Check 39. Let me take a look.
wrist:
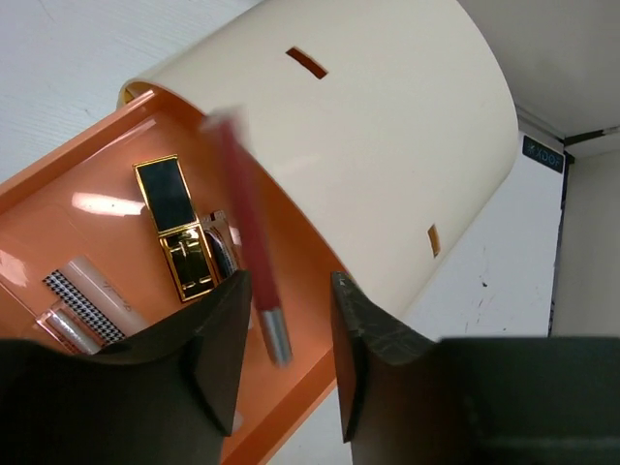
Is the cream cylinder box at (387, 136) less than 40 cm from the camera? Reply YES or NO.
YES
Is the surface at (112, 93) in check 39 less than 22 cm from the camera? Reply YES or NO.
NO
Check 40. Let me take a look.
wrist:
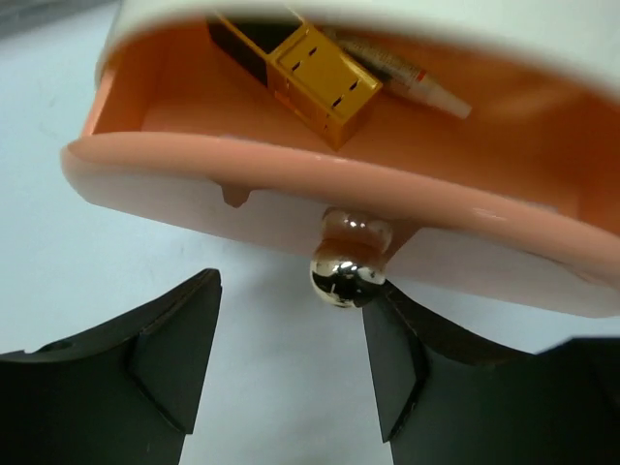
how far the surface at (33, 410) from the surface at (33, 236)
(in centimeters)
33.6 cm
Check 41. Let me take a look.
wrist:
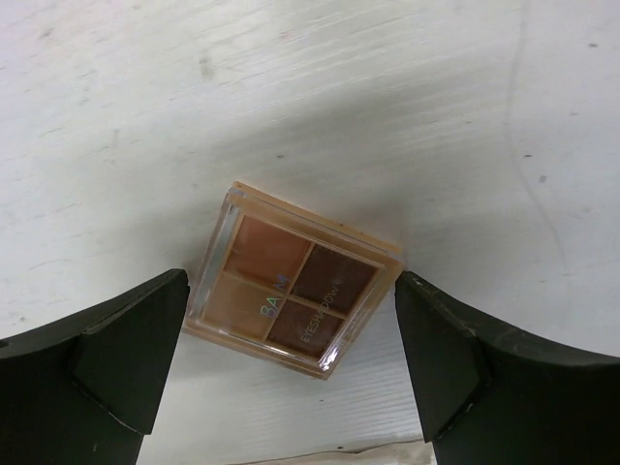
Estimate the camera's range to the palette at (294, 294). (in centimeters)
15.3 cm
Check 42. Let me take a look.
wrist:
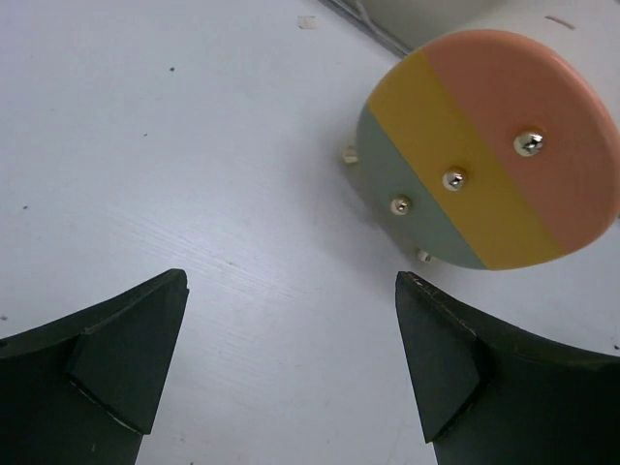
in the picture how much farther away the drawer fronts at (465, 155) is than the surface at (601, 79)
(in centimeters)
6.3 cm
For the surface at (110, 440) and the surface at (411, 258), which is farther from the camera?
the surface at (411, 258)
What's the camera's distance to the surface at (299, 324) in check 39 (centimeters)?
23.9 cm
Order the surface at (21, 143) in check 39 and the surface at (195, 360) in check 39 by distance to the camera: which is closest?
the surface at (195, 360) in check 39
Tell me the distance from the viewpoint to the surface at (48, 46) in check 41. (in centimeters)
11.5 cm
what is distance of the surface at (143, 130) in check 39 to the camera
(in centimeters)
20.7 cm
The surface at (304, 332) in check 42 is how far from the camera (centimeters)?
39.6 cm
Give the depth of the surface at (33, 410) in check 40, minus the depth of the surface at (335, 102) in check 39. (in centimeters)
-12.2 cm
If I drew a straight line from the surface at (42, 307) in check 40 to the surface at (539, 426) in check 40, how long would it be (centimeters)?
36.9 cm
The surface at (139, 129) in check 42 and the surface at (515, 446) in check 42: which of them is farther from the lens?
the surface at (139, 129) in check 42
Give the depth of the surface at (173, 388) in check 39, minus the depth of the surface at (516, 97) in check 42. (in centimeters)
-20.9 cm
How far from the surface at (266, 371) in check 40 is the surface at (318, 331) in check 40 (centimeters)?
5.2 cm
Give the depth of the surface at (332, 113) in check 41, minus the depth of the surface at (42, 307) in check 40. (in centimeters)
-19.4 cm
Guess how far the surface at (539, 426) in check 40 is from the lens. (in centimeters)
4.2 cm
